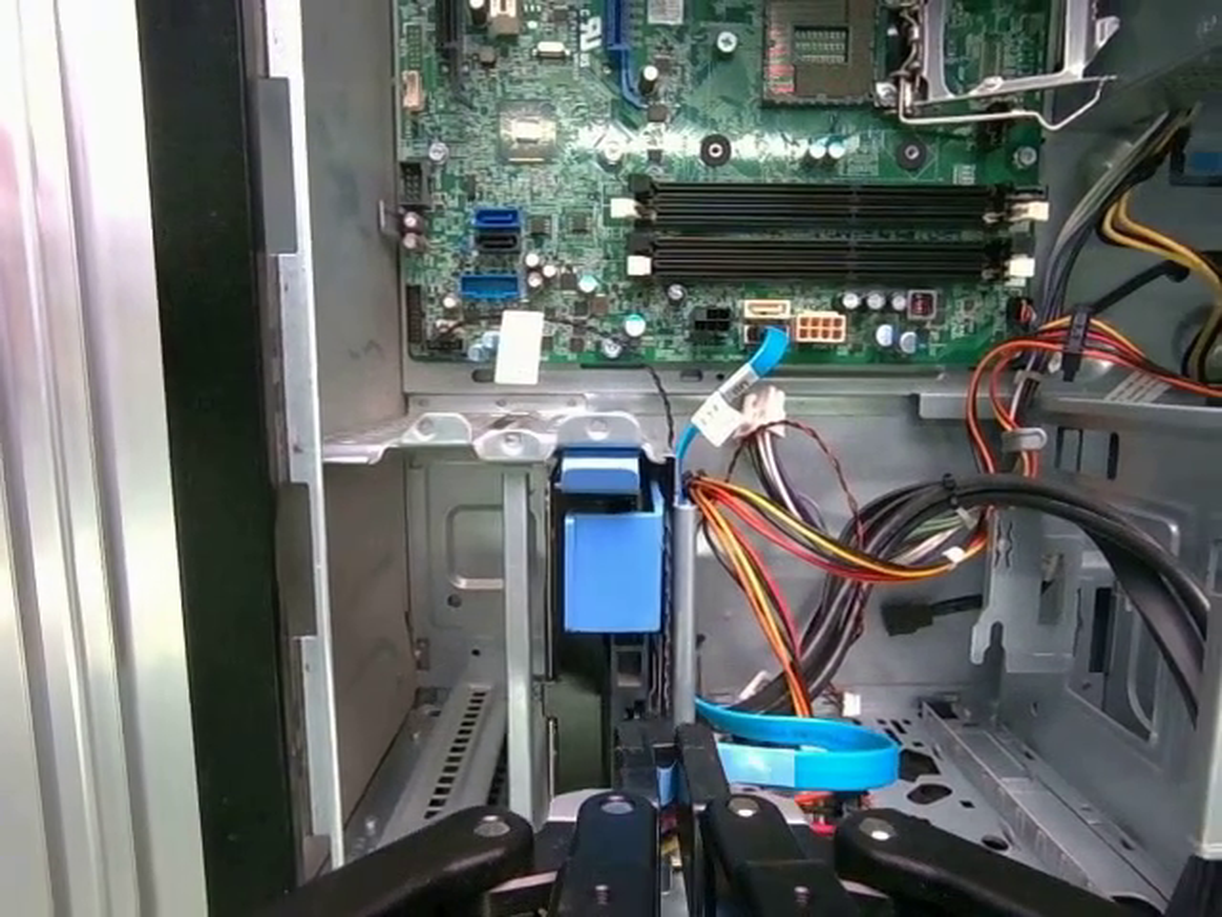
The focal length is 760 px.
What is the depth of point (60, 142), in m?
0.305
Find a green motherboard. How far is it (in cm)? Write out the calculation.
Position in the image: (673, 176)
Opposite edges: (403, 183), (1037, 183)
Size in pixels = 1037 − 403 = 634 px
Real size ≈ 24.6 cm
Depth = focal length × real size ÷ size in pixels = 760 × 24.6 ÷ 634 = 29.5 cm
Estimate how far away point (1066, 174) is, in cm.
30.2
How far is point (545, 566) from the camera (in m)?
0.181
